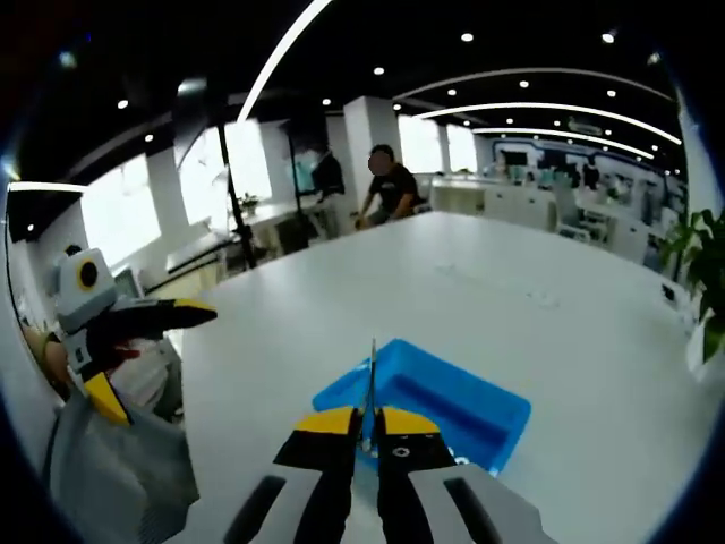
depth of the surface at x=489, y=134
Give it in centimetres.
483.8 cm
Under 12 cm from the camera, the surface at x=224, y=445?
No
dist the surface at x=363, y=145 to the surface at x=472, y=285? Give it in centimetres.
360.8 cm
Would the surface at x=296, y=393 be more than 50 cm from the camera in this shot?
No
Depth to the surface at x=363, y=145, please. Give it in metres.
3.269 m
